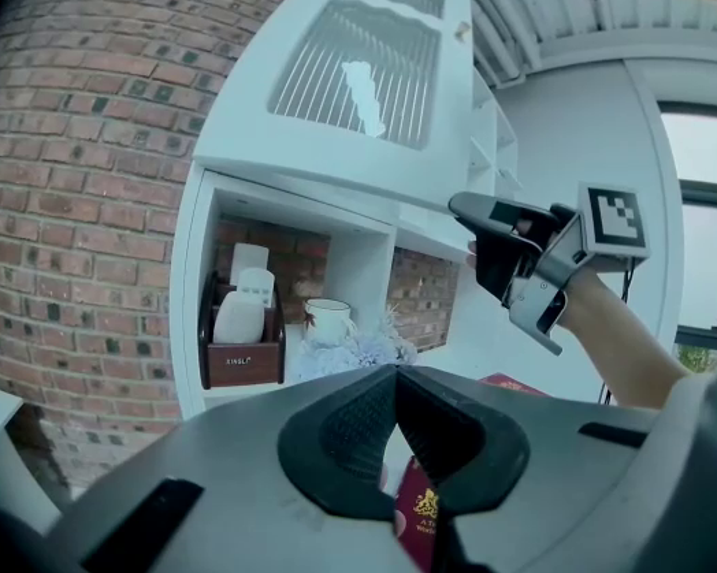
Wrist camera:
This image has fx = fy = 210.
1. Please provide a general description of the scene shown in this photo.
The photo shows a white cabinet standing against a brick wall, with its upper panel raised and several items stored inside. A gripper in the foreground holds a dark red object with gold markings, while a person's arm on the right is fitted with another gripper device bearing a black-and-white square marker. Part of a window is visible at the right edge.
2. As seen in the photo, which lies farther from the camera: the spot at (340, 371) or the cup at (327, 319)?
The cup at (327, 319).
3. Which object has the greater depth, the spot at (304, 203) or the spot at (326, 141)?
The spot at (304, 203).
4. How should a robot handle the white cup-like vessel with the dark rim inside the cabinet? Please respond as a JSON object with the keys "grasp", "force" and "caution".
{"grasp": "Hold it by the sides and keep it upright", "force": "gentle", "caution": "Avoid disturbing the pale flowers beside it"}
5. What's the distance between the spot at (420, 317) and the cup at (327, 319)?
0.679 m.
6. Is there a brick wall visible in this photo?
Yes, there is.
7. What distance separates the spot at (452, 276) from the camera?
0.981 m.
